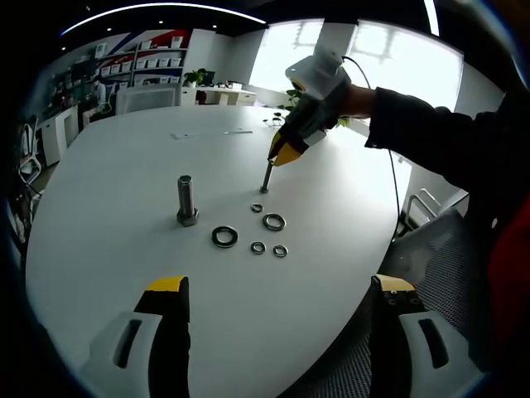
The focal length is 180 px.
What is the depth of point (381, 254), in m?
0.272
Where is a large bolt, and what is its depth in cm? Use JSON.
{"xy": [186, 215], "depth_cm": 21.2}
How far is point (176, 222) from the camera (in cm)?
21.4
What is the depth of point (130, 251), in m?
0.154
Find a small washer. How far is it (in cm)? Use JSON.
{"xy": [219, 244], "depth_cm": 20.8}
